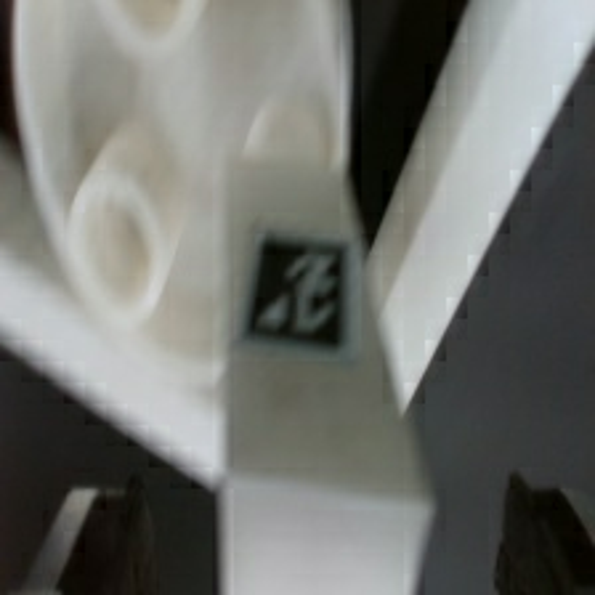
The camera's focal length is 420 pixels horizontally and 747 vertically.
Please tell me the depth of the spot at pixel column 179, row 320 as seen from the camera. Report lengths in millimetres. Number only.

165

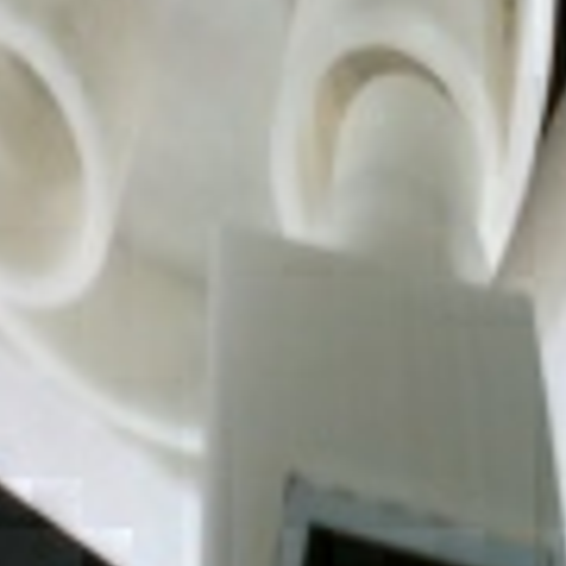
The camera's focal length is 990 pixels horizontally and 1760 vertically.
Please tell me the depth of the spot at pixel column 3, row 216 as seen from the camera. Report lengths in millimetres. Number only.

161

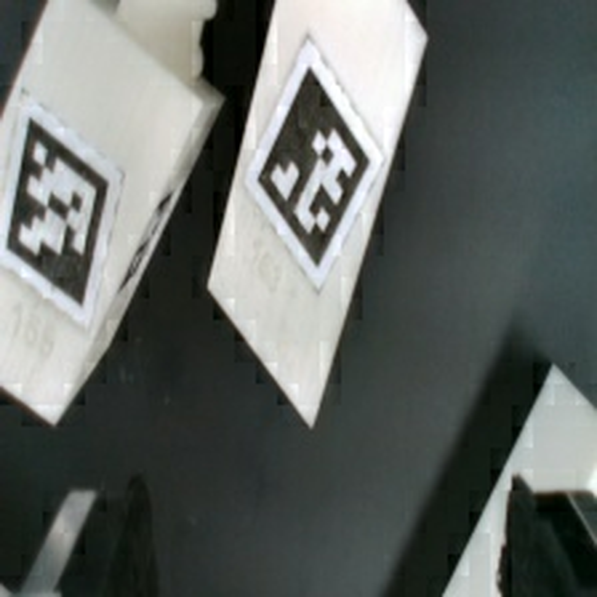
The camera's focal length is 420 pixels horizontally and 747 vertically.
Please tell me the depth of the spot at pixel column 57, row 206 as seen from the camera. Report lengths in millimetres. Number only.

103

